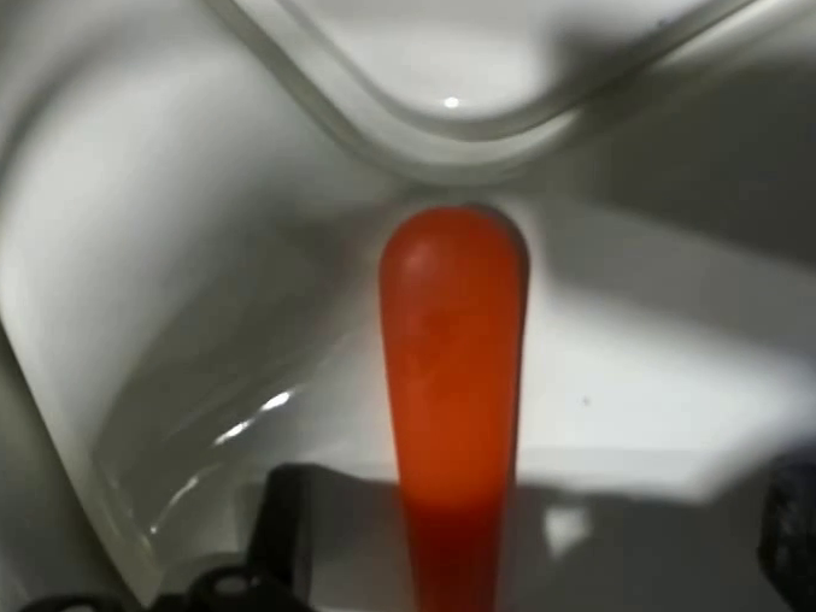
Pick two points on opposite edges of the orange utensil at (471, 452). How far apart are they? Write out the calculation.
Actual span ≈ 2.2 cm
Edge pixels: (395, 449), (516, 455)
Apparent span = sqrt((516 - 395)^2 + (455 - 449)^2) = 121 px
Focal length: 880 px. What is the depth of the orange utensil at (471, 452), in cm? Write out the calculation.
Depth = focal length * actual span / apparent span = 880 * 2.2 / 121 = 16.0 cm
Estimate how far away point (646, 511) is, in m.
0.17
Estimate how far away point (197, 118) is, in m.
0.16
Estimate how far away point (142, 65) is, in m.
0.16
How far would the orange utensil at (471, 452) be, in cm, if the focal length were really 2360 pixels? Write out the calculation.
Depth = focal length * actual span / apparent span = 2360 * 2.2 / 121 = 42.9 cm
